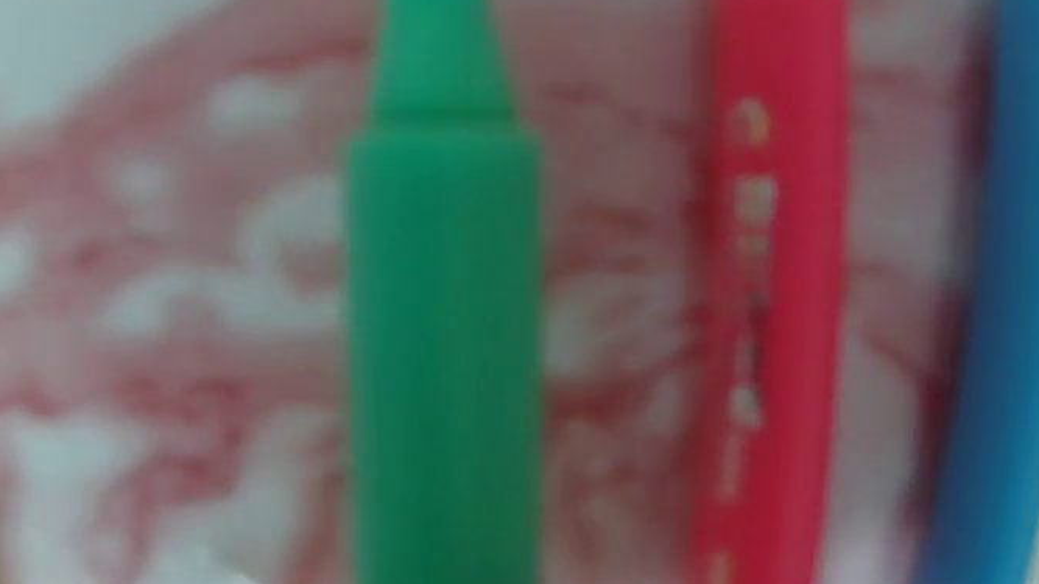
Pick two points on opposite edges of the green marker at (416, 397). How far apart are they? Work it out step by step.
Real size ≈ 1.4 cm
Edge pixels: (349, 397), (541, 397)
Size in pixels = 541 - 349 = 192 px
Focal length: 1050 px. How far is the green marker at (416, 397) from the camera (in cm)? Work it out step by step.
Depth = focal length × real size / size in pixels = 1050 × 1.4 / 192 = 7.7 cm
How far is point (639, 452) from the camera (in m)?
0.12
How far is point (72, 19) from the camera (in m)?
0.12
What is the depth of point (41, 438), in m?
0.12
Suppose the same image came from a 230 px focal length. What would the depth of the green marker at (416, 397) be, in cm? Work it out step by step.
Depth = focal length × real size / size in pixels = 230 × 1.4 / 192 = 1.7 cm
